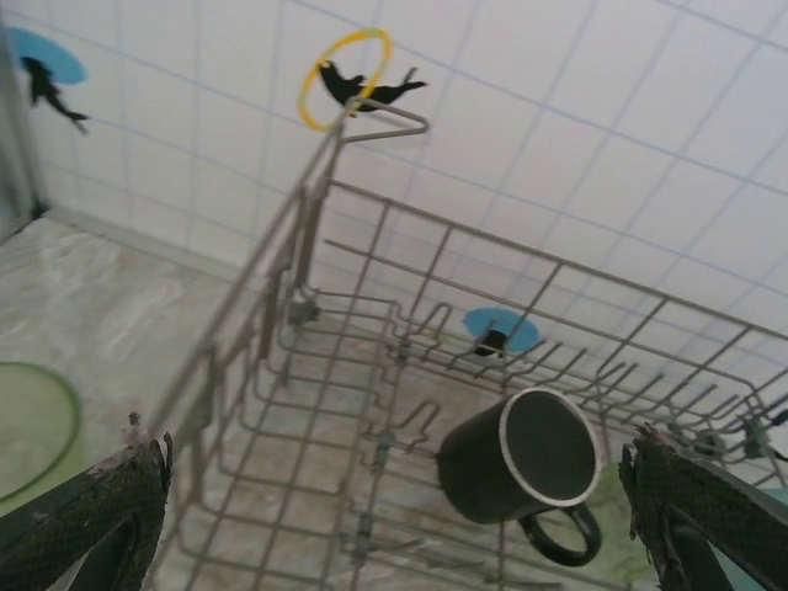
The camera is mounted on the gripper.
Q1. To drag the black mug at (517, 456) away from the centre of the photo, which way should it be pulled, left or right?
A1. Right

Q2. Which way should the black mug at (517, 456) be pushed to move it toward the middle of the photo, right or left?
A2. Left

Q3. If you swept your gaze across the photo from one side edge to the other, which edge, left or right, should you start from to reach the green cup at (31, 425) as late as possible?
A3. Right

